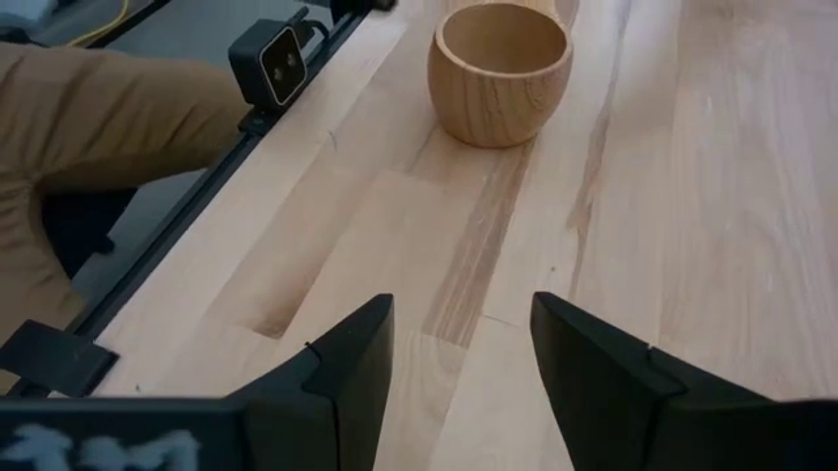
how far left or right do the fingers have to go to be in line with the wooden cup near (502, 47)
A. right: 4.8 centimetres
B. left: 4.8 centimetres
A
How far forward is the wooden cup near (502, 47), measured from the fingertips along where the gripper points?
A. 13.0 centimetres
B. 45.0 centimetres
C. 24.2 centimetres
C
